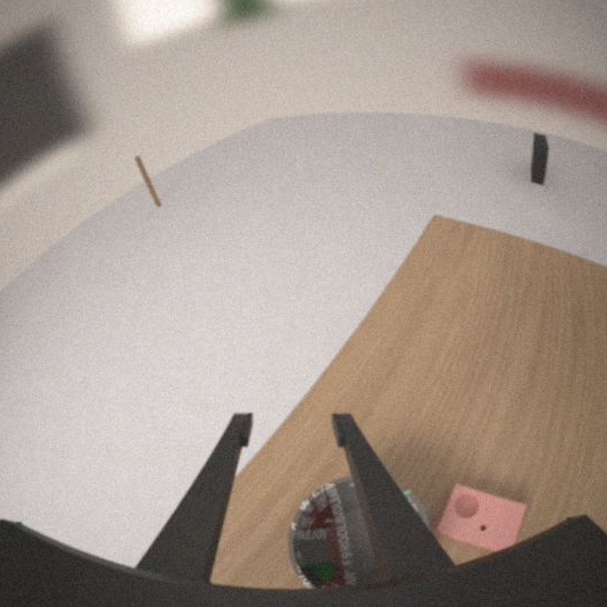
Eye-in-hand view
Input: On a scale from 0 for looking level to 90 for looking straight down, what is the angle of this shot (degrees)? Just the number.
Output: 43
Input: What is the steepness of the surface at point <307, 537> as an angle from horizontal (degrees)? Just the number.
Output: 66
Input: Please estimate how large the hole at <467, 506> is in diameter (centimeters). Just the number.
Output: 2
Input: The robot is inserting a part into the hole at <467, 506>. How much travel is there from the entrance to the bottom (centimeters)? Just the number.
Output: 1
